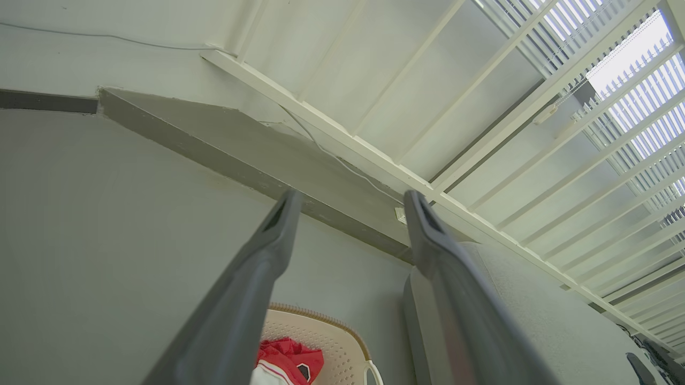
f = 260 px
(1) Relative to the camera, is the surface at x=579, y=362 farther off than the surface at x=595, y=267? Yes or no?
Solution: No.
(2) Which one is closer up, the basket or the surface at x=222, y=86?
Solution: The basket.
